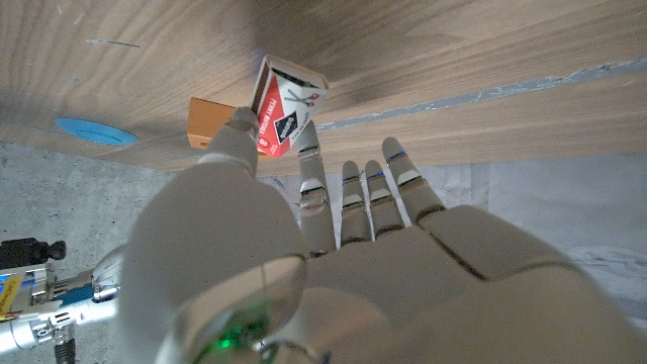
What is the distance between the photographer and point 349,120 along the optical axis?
10.68 inches

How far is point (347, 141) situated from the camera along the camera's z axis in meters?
0.340

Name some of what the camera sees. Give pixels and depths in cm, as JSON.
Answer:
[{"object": "match box", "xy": [286, 107], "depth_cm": 12.5}]

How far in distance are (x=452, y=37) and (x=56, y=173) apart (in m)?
0.832

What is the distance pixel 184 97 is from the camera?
0.239m

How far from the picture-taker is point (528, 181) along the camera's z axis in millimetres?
372

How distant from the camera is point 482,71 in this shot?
17.0cm

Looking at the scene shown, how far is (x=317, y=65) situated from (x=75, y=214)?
0.746 m

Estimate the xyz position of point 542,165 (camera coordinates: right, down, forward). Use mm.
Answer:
(364, -34, 365)

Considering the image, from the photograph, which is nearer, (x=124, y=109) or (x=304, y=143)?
(x=304, y=143)

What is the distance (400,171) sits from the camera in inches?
5.42

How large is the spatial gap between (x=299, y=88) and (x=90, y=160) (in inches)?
30.23

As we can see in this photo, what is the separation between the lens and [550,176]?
358 mm

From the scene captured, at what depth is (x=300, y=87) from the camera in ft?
0.381

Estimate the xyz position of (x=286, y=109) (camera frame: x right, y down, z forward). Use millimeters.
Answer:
(-18, -40, 126)

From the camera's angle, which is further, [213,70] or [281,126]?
[213,70]

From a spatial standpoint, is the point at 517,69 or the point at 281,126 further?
the point at 517,69

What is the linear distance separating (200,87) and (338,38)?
14.6cm
